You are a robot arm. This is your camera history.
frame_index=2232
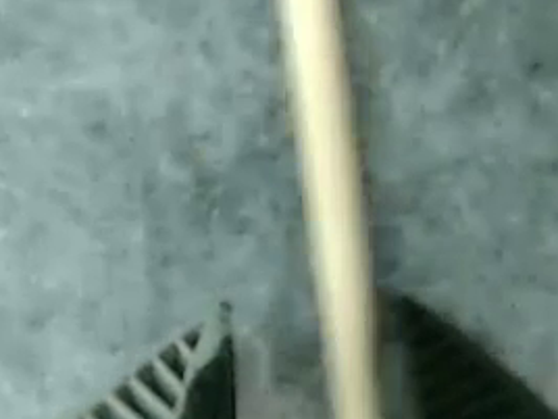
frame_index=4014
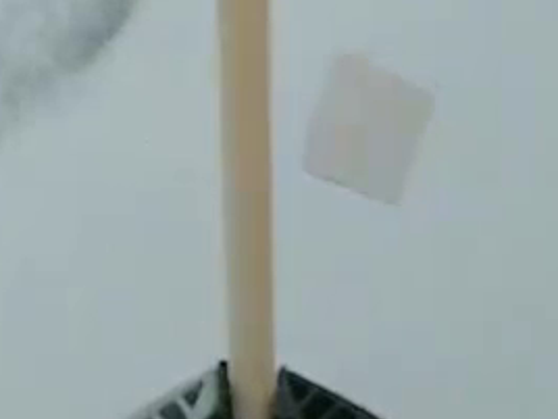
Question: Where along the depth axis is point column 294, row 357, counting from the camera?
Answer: 0.424 metres

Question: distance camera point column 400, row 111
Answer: 0.406 metres

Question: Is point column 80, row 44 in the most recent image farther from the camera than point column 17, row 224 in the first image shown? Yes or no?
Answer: yes

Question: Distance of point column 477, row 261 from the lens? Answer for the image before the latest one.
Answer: 0.141 metres

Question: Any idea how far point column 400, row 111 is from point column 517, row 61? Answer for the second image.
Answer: 0.055 metres

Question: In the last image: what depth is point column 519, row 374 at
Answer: 0.453 metres

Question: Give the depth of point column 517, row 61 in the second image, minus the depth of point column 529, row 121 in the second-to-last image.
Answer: 0.270 metres

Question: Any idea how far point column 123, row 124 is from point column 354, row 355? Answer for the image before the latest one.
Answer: 0.048 metres

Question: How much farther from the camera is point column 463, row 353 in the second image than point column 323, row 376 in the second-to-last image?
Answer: 0.296 metres

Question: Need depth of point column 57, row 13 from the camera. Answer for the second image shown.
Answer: 0.353 metres

